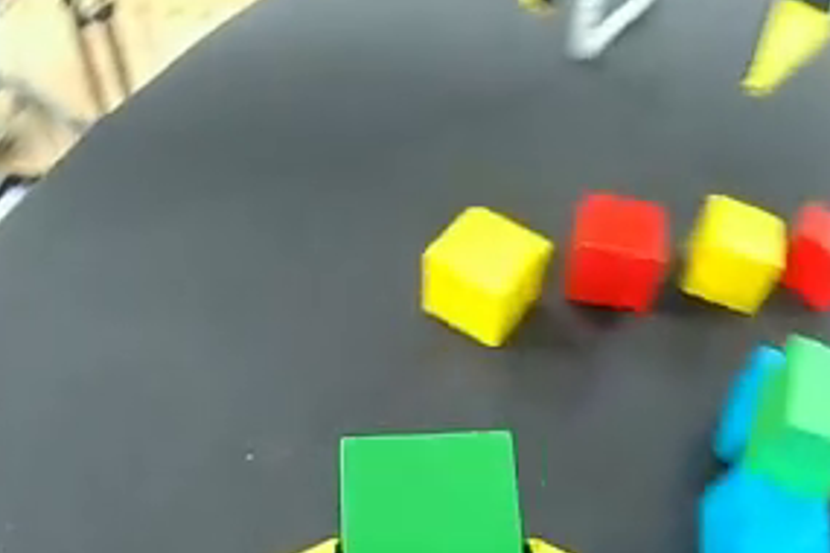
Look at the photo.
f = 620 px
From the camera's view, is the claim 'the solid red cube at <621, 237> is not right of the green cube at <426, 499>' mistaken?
yes
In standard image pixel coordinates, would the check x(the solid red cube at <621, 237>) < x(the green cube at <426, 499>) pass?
no
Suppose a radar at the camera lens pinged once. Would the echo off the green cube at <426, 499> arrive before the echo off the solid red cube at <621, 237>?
yes
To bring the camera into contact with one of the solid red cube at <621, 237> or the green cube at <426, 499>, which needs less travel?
the green cube
